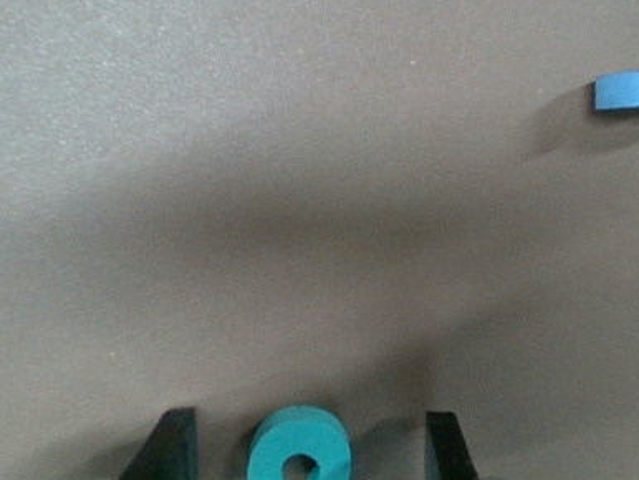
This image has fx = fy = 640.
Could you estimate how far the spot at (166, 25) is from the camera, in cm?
Approx. 14.4 centimeters.
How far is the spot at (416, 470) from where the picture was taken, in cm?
Approx. 16.6 centimeters.
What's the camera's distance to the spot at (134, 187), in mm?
Approx. 149 millimeters.
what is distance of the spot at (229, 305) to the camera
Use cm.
Approx. 15.5 centimeters.
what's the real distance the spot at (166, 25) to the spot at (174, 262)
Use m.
Approx. 0.054 meters.
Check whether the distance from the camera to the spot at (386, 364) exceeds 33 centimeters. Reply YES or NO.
NO.
